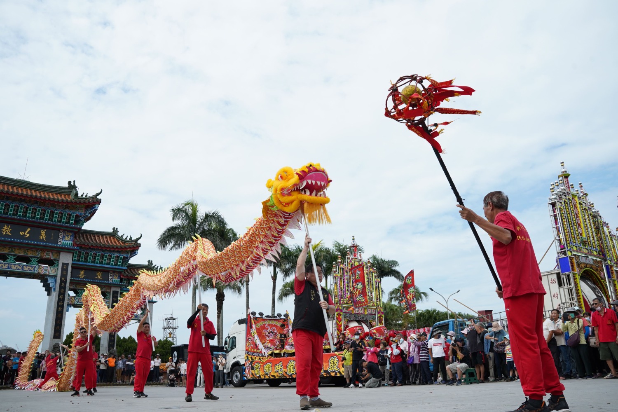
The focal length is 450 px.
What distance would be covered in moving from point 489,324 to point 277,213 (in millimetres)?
12368

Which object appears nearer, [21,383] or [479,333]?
[479,333]

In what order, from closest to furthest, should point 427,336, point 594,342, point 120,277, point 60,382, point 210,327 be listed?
1. point 210,327
2. point 594,342
3. point 60,382
4. point 427,336
5. point 120,277

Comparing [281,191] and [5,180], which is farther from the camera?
[5,180]

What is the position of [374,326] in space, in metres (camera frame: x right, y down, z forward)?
(4.15, 7.63, 28.91)

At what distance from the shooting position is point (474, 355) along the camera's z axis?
41.2 feet

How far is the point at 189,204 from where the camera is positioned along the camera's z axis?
101 feet

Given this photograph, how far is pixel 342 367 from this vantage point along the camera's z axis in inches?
589

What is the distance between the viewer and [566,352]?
451 inches

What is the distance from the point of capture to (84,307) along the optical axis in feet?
54.7

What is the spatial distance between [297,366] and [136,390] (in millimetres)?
6448

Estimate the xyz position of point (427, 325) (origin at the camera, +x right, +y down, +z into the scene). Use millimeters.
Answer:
(12276, 12405, 47156)

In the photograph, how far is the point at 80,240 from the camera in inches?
1121

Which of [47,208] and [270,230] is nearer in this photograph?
[270,230]

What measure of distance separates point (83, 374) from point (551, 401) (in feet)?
40.1

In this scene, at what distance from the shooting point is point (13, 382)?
917 inches

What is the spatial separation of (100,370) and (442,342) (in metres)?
19.6

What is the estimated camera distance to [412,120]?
5.11 metres

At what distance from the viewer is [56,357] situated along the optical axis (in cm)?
1614

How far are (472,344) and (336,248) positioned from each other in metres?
27.6

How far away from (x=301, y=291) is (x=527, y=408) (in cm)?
320

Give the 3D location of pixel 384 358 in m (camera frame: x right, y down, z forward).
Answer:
(2.58, 5.19, 15.50)

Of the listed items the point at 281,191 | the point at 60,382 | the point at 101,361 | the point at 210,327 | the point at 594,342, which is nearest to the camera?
the point at 281,191
